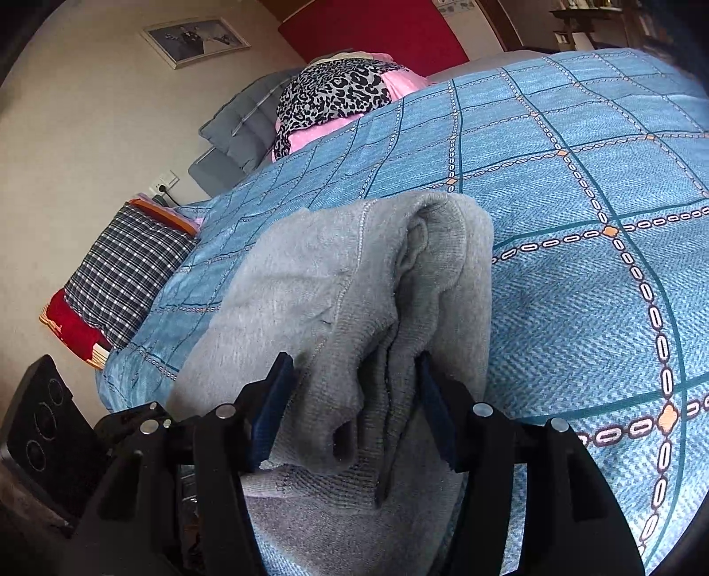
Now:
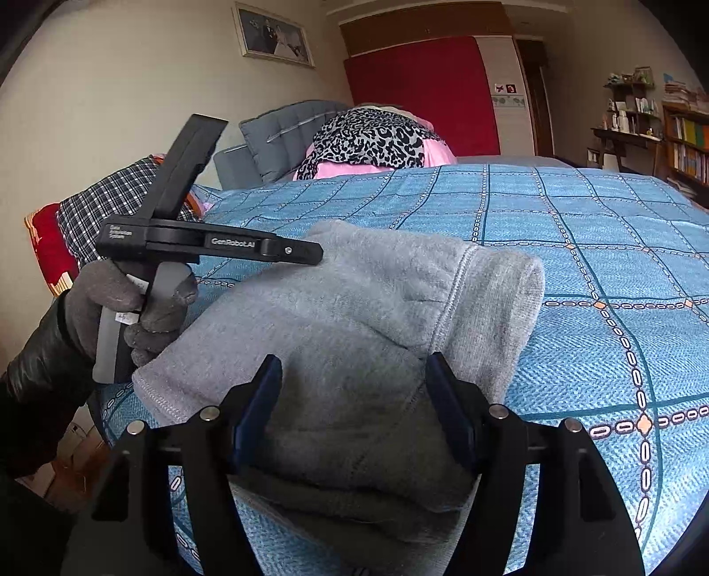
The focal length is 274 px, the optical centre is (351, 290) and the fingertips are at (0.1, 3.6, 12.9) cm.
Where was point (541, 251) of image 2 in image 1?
[529, 169]
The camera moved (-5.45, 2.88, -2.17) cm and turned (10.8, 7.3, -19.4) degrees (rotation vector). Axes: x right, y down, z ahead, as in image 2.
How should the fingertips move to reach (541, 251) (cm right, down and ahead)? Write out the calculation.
In image 1: (529, 169)
Lens distortion: significant, but it mostly cancels in the depth
Corrected for the turn = (529, 169) rotated by (-10.8, -7.3, 19.4) degrees = (495, 284)
Parallax in x = 495 − 541 = -46 px
Pixels from centre = 495 − 351 = 144 px
Depth = (focal length × move right − pixels from centre × move ahead) / parallax = (274 × (-5.45) − 144 × (-2.17)) / (-46) = (-1493.3 − (-312.48)) / (-46) = -1180.82 / (-46) = 25.7 cm
Right of the camera ≈ 21.9 cm
Down from the camera ≈ -4.5 cm
From the fingertips = (right, down, depth) − fingertips = (21.9, -4.5, 25.7) − (0.1, 3.6, 12.9) = (21.8, -8.1, 12.8) cm
If I closed now, would that point be between the fingertips? no
